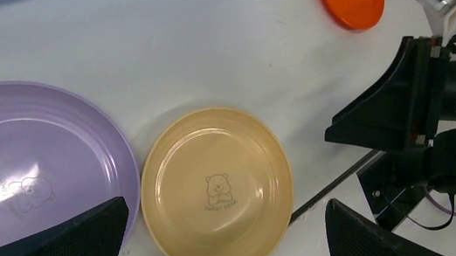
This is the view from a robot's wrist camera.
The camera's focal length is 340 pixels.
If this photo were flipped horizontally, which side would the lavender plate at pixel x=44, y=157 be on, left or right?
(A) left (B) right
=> (B) right
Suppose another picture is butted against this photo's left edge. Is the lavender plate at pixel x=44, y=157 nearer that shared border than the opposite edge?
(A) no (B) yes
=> (B) yes
